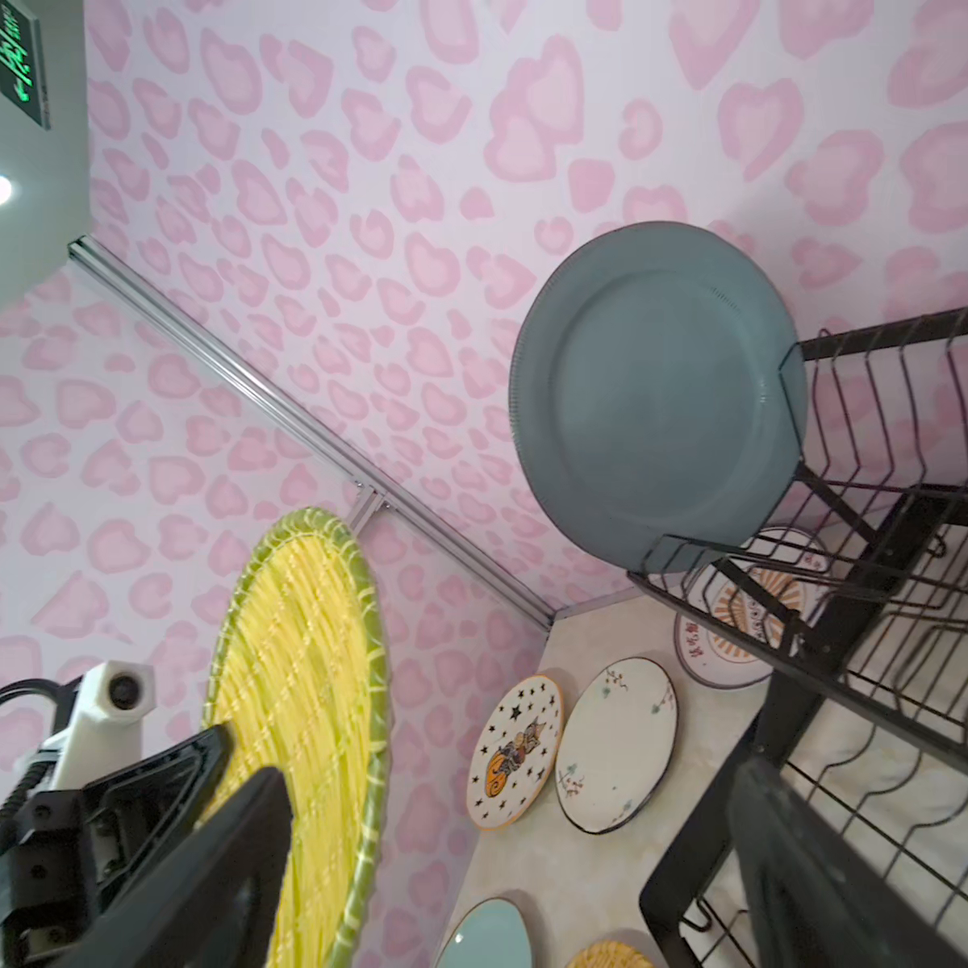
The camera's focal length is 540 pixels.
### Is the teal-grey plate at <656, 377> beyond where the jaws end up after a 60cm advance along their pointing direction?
no

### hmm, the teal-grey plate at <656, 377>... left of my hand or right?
right

